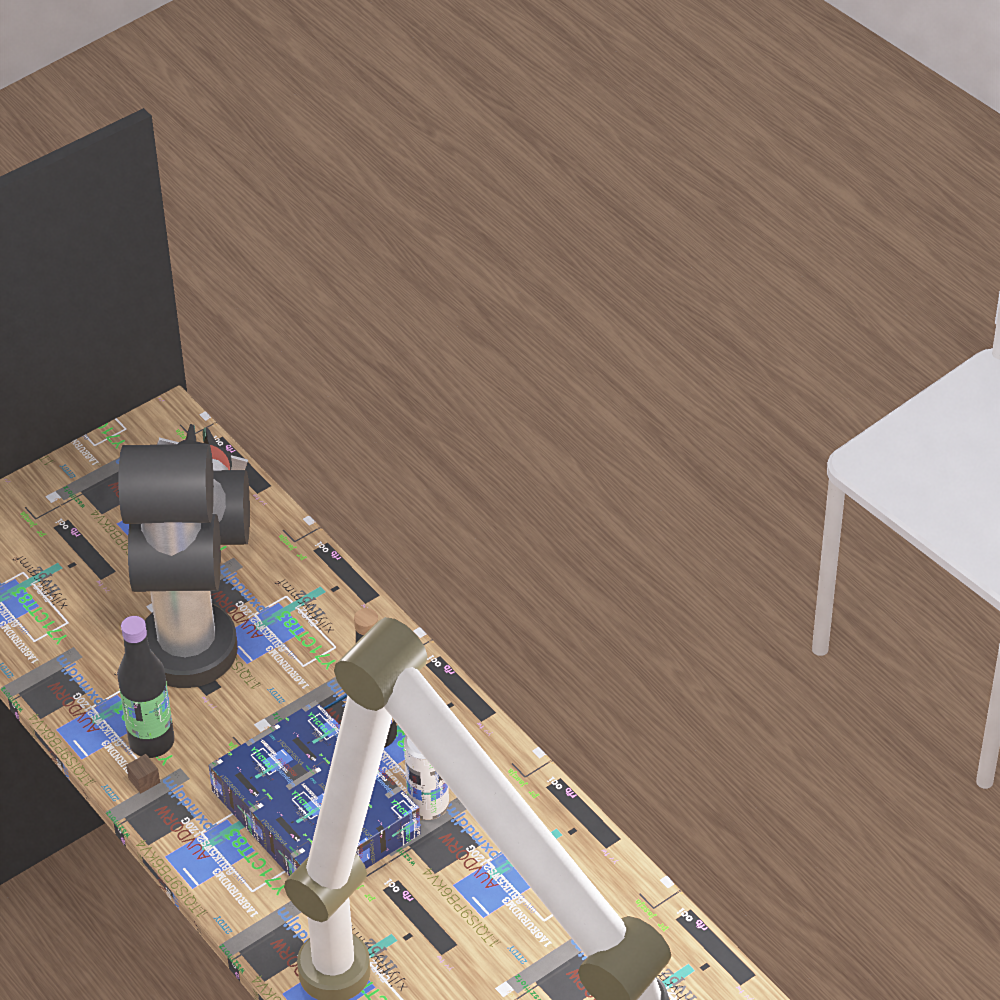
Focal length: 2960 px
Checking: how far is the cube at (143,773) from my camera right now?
~379 cm
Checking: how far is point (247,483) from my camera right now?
~396 cm
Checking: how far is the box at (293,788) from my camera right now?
~374 cm
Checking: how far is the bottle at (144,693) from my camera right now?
~375 cm
